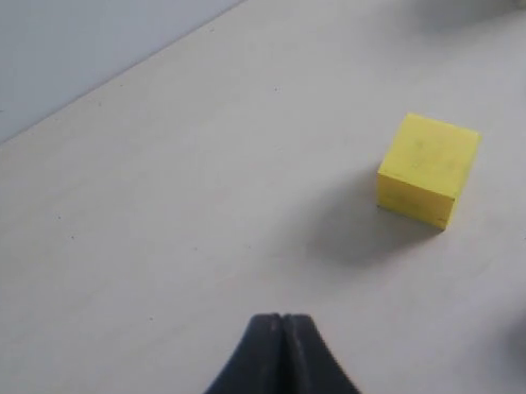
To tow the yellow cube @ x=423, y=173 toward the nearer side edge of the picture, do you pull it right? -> yes
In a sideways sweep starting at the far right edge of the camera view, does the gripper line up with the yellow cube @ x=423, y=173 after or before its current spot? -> before
